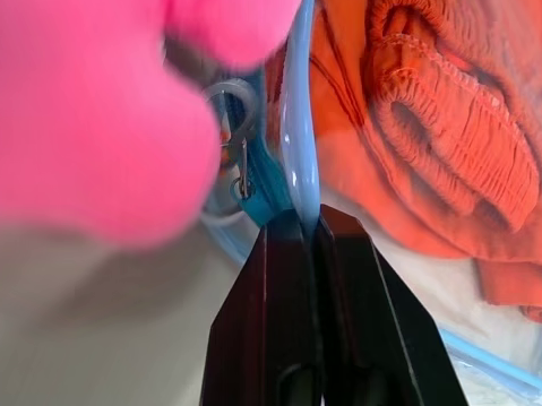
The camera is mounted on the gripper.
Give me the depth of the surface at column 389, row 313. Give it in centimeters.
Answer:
6.4cm
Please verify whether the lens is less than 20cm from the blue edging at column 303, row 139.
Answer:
yep
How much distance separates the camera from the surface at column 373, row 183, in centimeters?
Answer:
12.7cm
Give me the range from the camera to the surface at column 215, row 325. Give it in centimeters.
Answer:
6.5cm
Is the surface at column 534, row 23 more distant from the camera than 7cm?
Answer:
yep
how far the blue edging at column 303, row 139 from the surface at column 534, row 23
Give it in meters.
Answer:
0.117m
